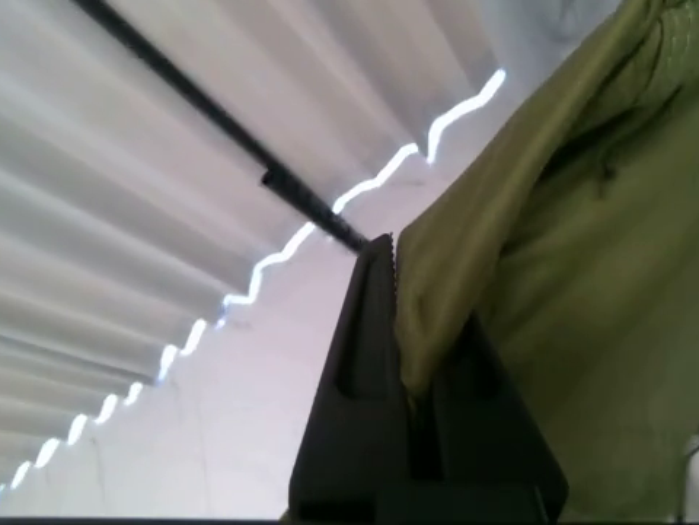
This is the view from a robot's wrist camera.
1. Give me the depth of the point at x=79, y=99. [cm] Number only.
110.7
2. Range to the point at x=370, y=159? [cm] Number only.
154.2
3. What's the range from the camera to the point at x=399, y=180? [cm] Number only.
152.5
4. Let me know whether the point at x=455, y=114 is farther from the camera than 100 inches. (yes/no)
No
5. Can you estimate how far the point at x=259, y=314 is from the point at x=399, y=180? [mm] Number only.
647
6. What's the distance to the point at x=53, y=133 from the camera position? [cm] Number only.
114.1
